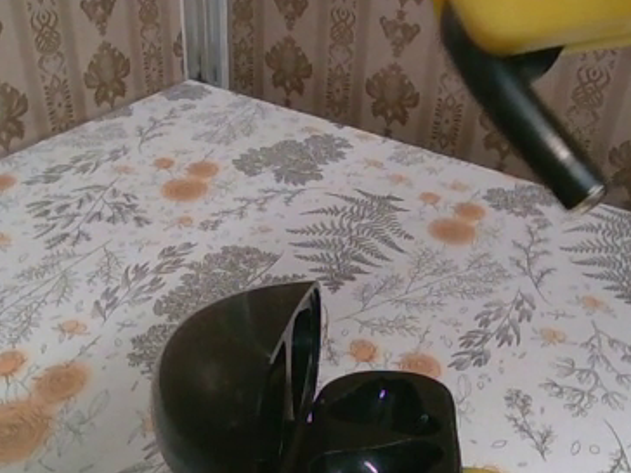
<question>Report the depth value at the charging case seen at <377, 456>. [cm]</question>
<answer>approx. 8.1 cm</answer>
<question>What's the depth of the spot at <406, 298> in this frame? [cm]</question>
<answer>approx. 49.2 cm</answer>
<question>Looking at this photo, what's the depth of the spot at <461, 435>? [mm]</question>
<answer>approx. 385 mm</answer>
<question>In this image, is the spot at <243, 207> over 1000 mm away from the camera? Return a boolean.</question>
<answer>false</answer>
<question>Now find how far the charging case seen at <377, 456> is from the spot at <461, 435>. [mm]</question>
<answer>approx. 327 mm</answer>
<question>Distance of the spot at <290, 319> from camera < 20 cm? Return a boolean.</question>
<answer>true</answer>
